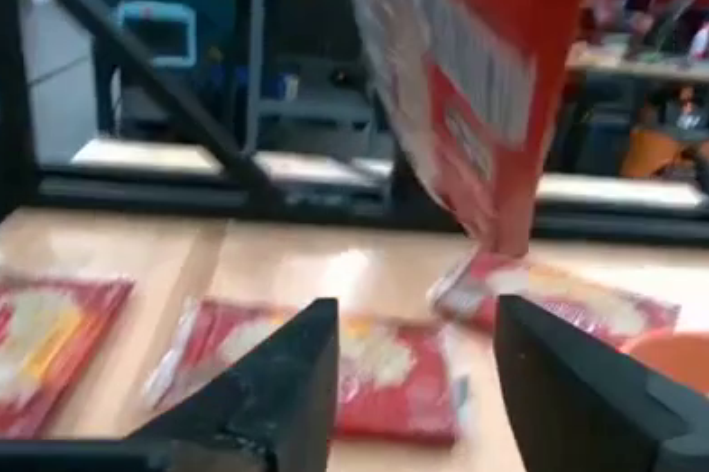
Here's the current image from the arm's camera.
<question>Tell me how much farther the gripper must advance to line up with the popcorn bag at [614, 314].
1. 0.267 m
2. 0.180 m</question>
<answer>1</answer>
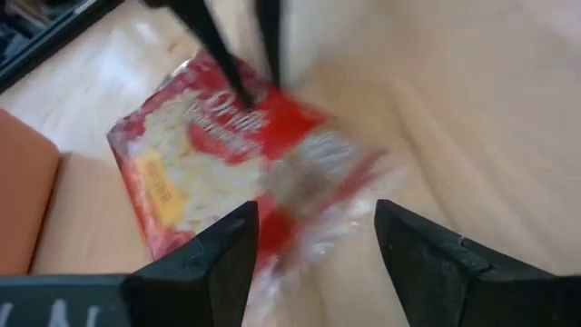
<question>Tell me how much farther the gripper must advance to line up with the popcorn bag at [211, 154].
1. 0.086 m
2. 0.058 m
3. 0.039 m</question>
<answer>2</answer>
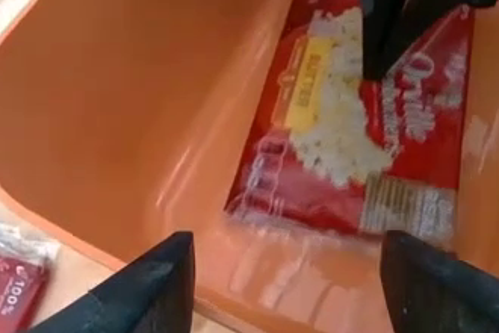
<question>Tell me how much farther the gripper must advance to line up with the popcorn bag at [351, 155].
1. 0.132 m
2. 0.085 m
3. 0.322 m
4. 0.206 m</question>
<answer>1</answer>
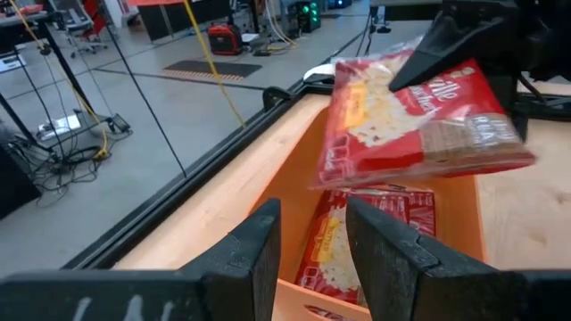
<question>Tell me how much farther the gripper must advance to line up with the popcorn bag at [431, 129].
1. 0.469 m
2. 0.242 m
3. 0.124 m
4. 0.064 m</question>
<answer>4</answer>
